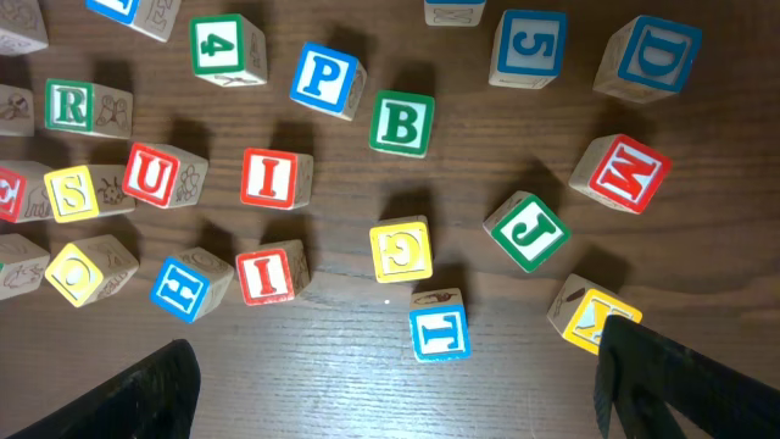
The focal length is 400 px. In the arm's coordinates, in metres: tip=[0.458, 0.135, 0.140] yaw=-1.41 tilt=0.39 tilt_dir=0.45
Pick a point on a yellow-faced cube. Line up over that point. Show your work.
Yellow-faced cube: pixel (399, 235)
Going straight down, the gripper lands at: (411, 271)
Error right in the picture ≈ -0.007 m
Error up in the picture ≈ 0.019 m
Picture right, in the arm's axes = (cos(yaw), sin(yaw)) = (cos(-1.41), sin(-1.41)) = (0.160, -0.987)
Picture up, in the arm's axes = (-sin(yaw), cos(yaw)) = (0.987, 0.160)
Move = error right × picture right + error up × picture up = -0.007 × (0.160, -0.987) + 0.019 × (0.987, 0.160) = (0.018, 0.010) m
Goal = tip + move = (0.458, 0.135) + (0.018, 0.010) = (0.476, 0.145) m
Length of the move = √(0.018² + 0.010²) = 0.021 m
Already lined up (within 0.02 m)? 0.021 ≥ 0.02, so no
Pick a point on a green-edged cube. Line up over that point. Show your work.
Green-edged cube: pixel (402, 123)
Going straight down, the gripper lands at: (411, 271)
Error right in the picture ≈ -0.006 m
Error up in the picture ≈ 0.077 m
Picture right, in the arm's axes = (cos(yaw), sin(yaw)) = (cos(-1.41), sin(-1.41)) = (0.160, -0.987)
Picture up, in the arm's axes = (-sin(yaw), cos(yaw)) = (0.987, 0.160)
Move = error right × picture right + error up × picture up = -0.006 × (0.160, -0.987) + 0.077 × (0.987, 0.160) = (0.075, 0.018) m
Goal = tip + move = (0.458, 0.135) + (0.075, 0.018) = (0.533, 0.153) m
Length of the move = √(0.075² + 0.018²) = 0.077 m
Already lined up (within 0.02 m)? 0.077 ≥ 0.02, so no
